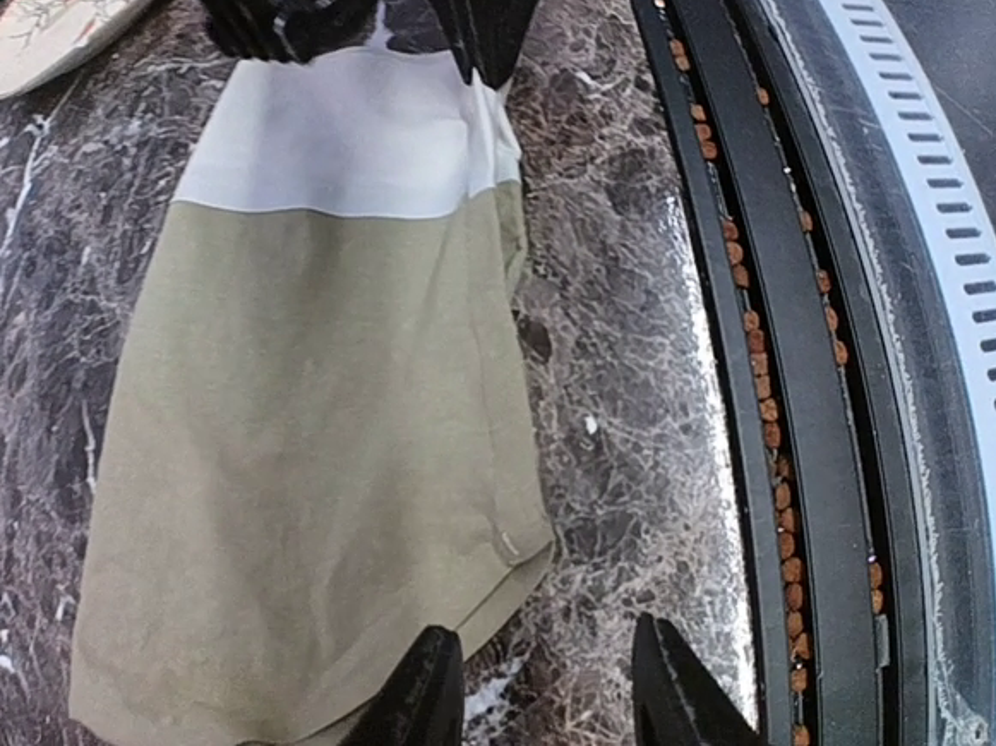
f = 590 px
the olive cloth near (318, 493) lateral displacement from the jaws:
left 0.07 m
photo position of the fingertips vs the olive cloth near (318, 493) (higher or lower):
lower
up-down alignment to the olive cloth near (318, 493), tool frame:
down 0.03 m
